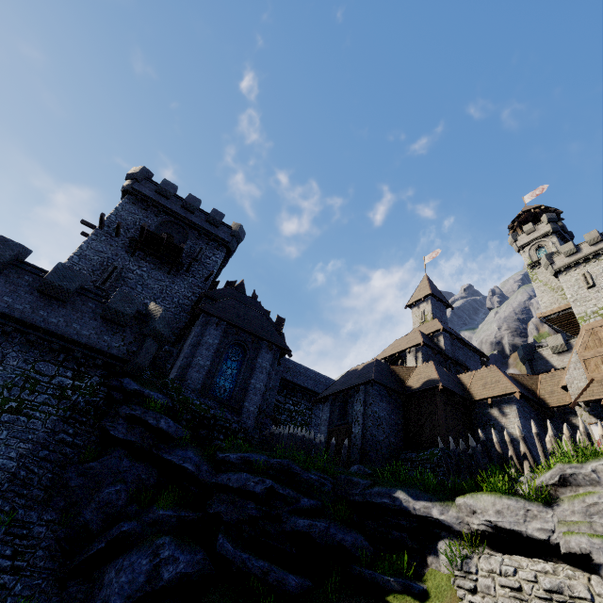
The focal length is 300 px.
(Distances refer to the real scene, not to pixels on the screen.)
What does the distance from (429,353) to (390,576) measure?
19276 millimetres

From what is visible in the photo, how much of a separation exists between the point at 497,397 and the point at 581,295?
2810 centimetres

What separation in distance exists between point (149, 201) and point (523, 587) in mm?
32422

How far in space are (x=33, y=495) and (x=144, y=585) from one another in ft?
20.2

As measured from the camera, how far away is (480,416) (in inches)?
774

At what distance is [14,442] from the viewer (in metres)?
12.7

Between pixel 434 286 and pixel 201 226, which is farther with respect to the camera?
pixel 434 286

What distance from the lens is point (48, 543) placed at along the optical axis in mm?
11562

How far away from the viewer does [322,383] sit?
1465 inches

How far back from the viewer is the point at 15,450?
1259cm

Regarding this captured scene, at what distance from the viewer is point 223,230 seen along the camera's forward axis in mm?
30609

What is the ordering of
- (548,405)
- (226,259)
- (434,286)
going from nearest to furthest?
(548,405) → (226,259) → (434,286)

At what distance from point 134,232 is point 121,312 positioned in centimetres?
1236

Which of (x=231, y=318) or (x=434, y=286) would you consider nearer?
(x=231, y=318)

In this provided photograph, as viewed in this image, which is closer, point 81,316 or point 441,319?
point 81,316

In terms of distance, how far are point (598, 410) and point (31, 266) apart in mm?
29520

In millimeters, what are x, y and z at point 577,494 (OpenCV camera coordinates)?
(7848, 5487, 8586)

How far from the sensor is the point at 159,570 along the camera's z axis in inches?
406

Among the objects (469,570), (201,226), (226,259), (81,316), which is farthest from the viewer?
(226,259)

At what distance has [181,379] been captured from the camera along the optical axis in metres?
17.2

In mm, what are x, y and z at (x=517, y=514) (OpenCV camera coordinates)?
(6449, 6365, 8992)

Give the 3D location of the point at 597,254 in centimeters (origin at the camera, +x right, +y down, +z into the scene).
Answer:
(3612, -568, 3675)

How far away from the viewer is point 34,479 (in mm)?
12383
